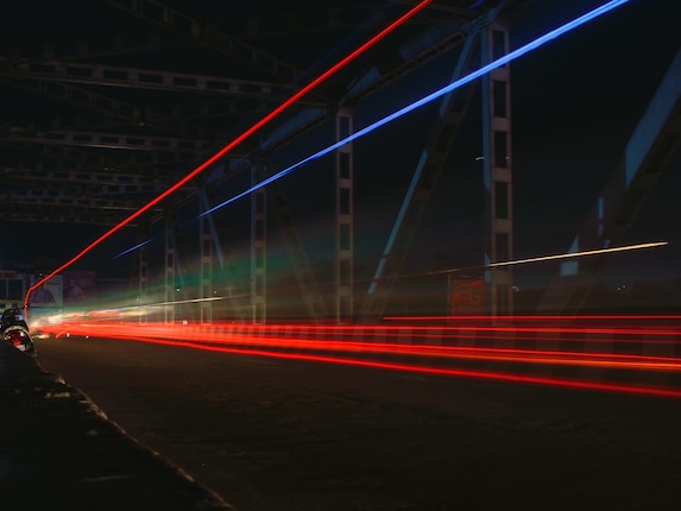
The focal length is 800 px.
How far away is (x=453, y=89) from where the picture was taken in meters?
19.7

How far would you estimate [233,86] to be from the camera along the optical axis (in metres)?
26.3

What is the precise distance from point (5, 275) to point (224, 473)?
73.0 m

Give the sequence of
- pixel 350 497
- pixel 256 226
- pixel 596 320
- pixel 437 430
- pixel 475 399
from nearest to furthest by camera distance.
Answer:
1. pixel 350 497
2. pixel 437 430
3. pixel 475 399
4. pixel 596 320
5. pixel 256 226

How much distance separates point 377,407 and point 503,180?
9820mm

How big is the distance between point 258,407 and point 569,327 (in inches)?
238

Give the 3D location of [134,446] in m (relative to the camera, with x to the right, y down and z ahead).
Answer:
(-1.14, 1.06, 4.43)

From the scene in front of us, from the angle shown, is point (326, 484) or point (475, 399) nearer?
point (326, 484)

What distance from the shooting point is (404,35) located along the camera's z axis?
2254 cm

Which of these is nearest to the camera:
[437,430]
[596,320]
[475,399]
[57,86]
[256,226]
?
[437,430]

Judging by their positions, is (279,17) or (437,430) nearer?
(437,430)

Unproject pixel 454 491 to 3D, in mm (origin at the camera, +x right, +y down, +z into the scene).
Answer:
(718, 1485, 5052)

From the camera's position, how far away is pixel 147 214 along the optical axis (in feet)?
183

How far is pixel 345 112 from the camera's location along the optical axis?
87.5 ft

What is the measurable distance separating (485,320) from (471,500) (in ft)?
34.6

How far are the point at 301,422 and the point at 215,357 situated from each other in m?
10.8

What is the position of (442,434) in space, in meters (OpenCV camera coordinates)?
(0.92, 1.61, 7.21)

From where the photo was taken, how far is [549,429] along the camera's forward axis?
289 inches

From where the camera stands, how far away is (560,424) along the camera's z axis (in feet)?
24.9

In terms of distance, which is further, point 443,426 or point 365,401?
point 365,401

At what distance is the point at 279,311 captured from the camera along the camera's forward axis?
30.0m

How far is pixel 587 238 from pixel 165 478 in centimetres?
1280

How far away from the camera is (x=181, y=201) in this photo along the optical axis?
4828 cm
